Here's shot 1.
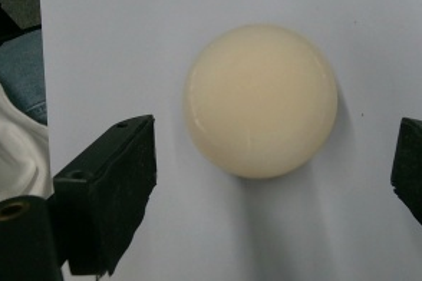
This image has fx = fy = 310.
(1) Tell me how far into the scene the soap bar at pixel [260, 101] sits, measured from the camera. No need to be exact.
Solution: 120 mm
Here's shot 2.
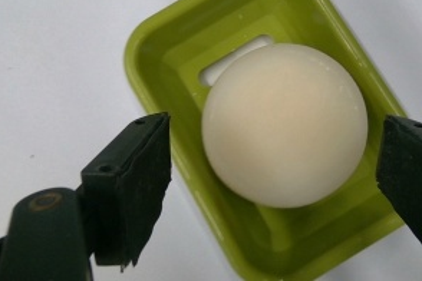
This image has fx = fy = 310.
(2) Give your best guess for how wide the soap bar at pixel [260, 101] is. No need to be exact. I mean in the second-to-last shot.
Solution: 61 mm
